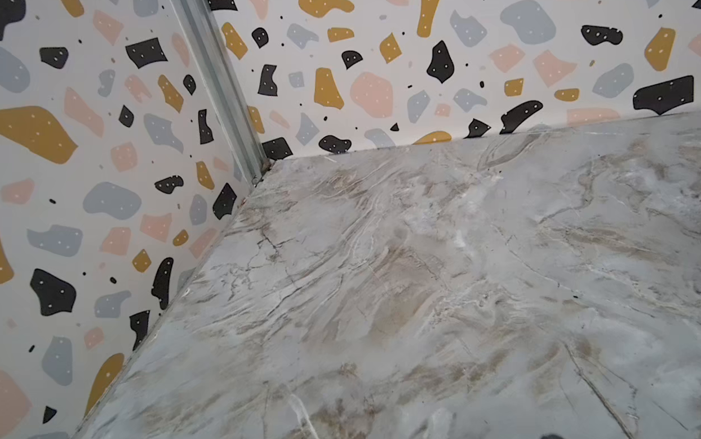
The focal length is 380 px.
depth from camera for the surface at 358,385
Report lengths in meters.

around 0.242 meters

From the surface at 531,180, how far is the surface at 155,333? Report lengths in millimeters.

around 376 millimeters

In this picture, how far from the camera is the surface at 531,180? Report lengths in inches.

around 14.7 inches

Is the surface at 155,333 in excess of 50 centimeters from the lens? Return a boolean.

false

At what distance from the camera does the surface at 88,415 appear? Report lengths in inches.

around 13.2 inches

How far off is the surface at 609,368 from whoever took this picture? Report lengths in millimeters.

around 214 millimeters

